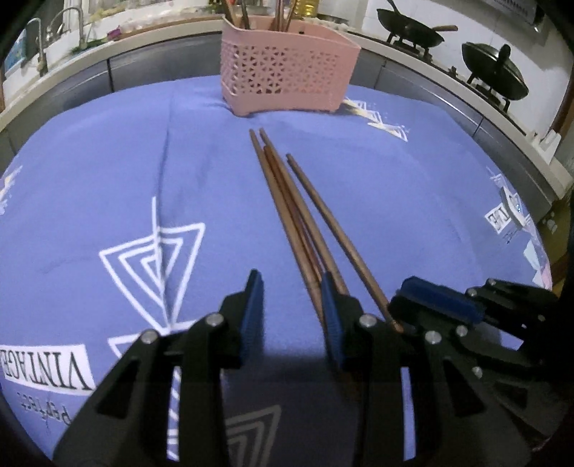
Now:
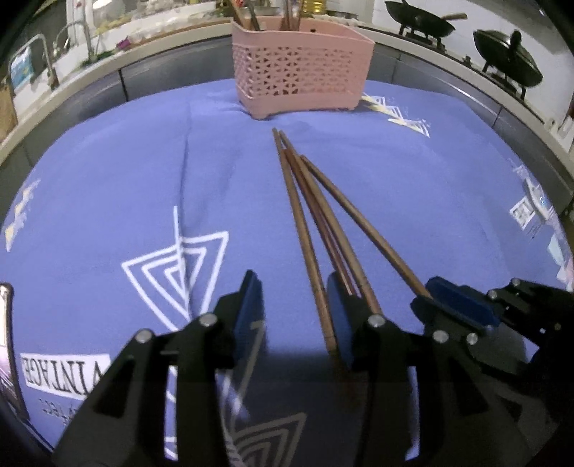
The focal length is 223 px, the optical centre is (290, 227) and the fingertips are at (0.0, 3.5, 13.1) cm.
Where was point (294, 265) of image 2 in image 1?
[268, 259]
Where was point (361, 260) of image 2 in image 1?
[335, 256]
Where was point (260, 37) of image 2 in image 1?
[249, 36]
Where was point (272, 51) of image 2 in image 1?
[259, 50]
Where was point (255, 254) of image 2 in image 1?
[230, 247]
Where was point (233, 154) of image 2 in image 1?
[213, 149]
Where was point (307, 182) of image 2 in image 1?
[284, 179]
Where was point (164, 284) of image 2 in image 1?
[140, 273]
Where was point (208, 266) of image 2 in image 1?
[184, 257]
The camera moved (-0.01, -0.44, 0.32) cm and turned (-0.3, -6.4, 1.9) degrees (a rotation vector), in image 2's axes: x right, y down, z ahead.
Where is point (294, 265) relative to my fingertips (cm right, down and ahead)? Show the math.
Match in image 1: (268, 259)
Lens distortion: small
Without the rotation = (268, 259) rotated by (0.3, 6.4, -1.9) degrees = (294, 258)
Parallax in y = 258 - 265 = -7 px, too small to triangulate
Depth by eye ≈ 13.7 cm
Right of the camera = (x - centre x) × depth / focal length = (294 - 290) × 13.7 / 223 = 0.2 cm
Down from the camera = (y - centre y) × depth / focal length = (265 - 227) × 13.7 / 223 = 2.3 cm
Offset = (right, down, depth) - fingertips = (0.2, 2.3, 13.7) - (0.0, 3.5, 13.1) = (0.2, -1.2, 0.6) cm
Would closing now pinch that exact spot? maybe
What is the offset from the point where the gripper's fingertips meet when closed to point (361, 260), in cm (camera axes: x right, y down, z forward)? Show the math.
Match in image 1: (335, 256)
Lens distortion: small
Without the rotation = (335, 256) rotated by (0.3, 6.4, -1.9) degrees = (363, 254)
Parallax in y = 254 - 260 = -6 px, too small to triangulate
Depth by eye ≈ 14.1 cm
Right of the camera ≈ 4.7 cm
Down from the camera ≈ 2.1 cm
Offset = (right, down, depth) - fingertips = (4.7, 2.1, 14.1) - (0.0, 3.5, 13.1) = (4.7, -1.4, 1.0) cm
Would closing now pinch that exact spot? maybe
